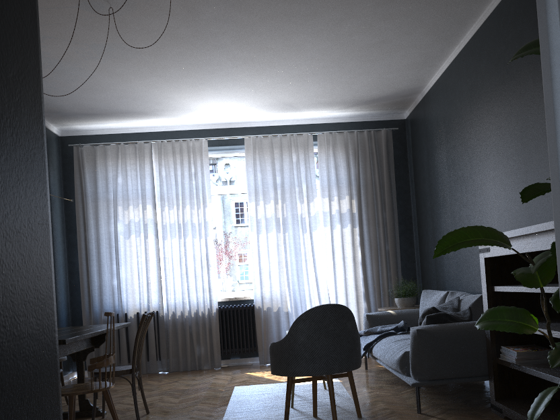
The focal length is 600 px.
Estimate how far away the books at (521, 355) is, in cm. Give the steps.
Endpoints: (500, 356), (547, 355)
Physical span ≈ 29.1 cm
Apparent span = √((547 − 500)² + (356 − 355)²) = 47 px
Depth = focal length × physical span ÷ apparent span = 600 × 29.1 ÷ 47 = 371.5 cm
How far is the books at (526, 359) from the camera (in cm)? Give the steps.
Endpoints: (499, 357), (546, 360)
Physical span ≈ 29.9 cm
Apparent span = √((546 − 499)² + (360 − 357)²) = 47 px
Depth = focal length × physical span ÷ apparent span = 600 × 29.9 ÷ 47 = 381.7 cm
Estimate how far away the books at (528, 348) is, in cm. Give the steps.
Endpoints: (500, 348), (549, 348)
Physical span ≈ 30.2 cm
Apparent span = 549 − 500 = 49 px
Depth = focal length × physical span ÷ apparent span = 600 × 30.2 ÷ 49 = 369.8 cm
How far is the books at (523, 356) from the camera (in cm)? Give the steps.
Endpoints: (500, 356), (546, 358)
Physical span ≈ 28.8 cm
Apparent span = √((546 − 500)² + (358 − 356)²) = 46 px
Depth = focal length × physical span ÷ apparent span = 600 × 28.8 ÷ 46 = 375.7 cm
